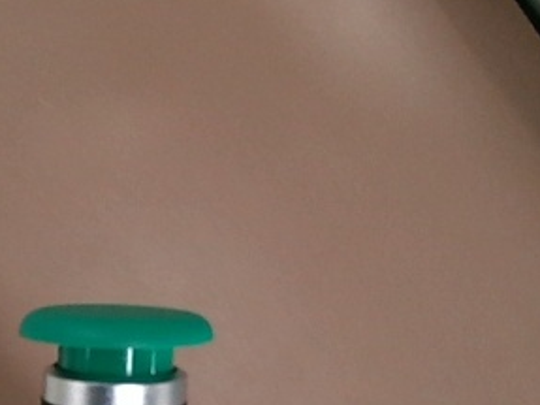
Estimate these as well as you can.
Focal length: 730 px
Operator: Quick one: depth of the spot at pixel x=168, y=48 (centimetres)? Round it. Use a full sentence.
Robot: In camera coordinates, the spot at pixel x=168, y=48 has a depth of 43 cm.
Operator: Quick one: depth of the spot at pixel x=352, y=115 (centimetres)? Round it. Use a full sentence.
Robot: In camera coordinates, the spot at pixel x=352, y=115 has a depth of 46 cm.
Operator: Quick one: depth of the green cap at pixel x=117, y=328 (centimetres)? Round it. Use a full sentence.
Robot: In camera coordinates, the green cap at pixel x=117, y=328 has a depth of 13 cm.
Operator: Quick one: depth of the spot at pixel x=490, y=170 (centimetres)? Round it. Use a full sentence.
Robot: In camera coordinates, the spot at pixel x=490, y=170 has a depth of 48 cm.
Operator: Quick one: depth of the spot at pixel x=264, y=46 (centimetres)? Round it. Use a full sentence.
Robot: In camera coordinates, the spot at pixel x=264, y=46 has a depth of 45 cm.
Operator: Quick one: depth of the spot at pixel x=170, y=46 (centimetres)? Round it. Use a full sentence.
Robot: In camera coordinates, the spot at pixel x=170, y=46 has a depth of 43 cm.
